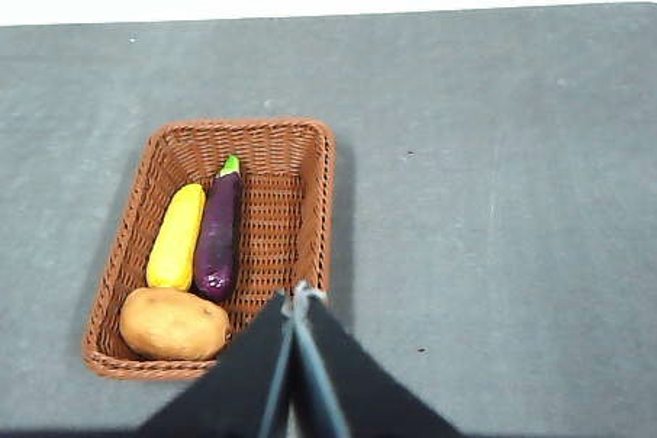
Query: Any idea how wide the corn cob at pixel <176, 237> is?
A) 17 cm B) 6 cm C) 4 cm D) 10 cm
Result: C
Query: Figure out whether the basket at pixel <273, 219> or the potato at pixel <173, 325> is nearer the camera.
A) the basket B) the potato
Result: B
